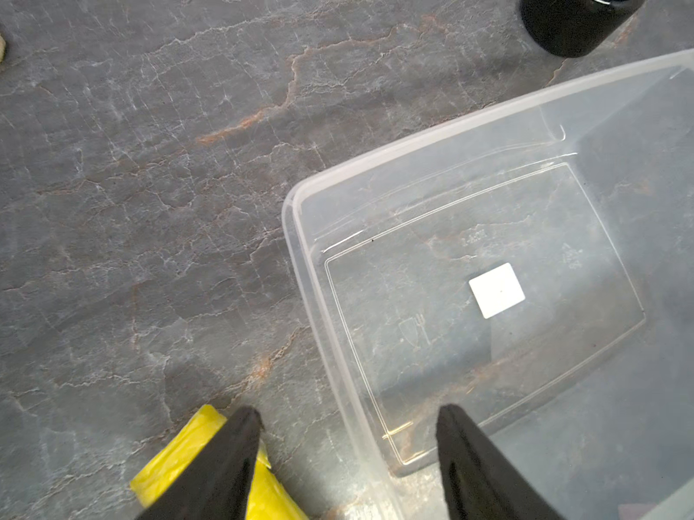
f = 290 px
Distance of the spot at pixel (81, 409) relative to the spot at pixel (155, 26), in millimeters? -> 273mm
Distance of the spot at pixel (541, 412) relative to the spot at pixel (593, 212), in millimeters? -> 172mm
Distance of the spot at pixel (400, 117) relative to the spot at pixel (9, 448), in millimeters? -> 344mm
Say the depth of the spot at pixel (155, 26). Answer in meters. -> 0.23m
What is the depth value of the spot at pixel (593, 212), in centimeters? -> 27cm
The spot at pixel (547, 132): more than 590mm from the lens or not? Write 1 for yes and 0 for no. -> 0
